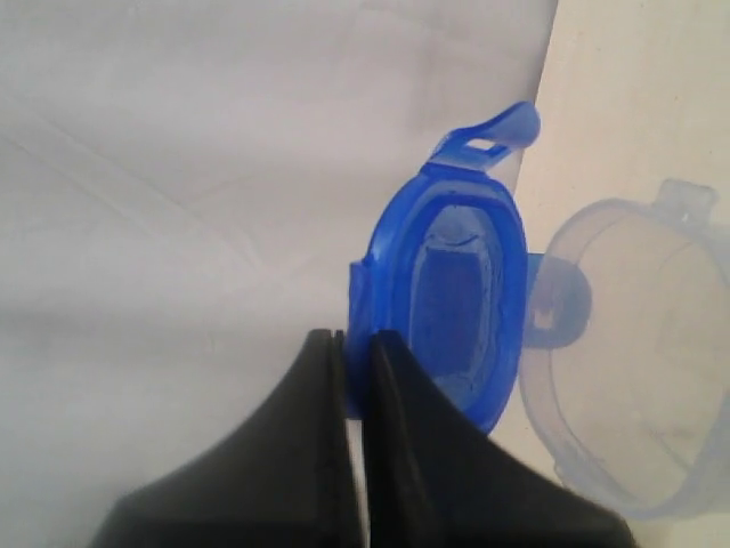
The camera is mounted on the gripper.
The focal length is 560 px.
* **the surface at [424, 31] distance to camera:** 0.482 metres
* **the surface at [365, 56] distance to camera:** 0.475 metres
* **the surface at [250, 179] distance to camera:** 0.473 metres
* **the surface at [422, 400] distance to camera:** 0.090 metres
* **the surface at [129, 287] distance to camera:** 0.466 metres
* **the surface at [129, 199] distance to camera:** 0.454 metres
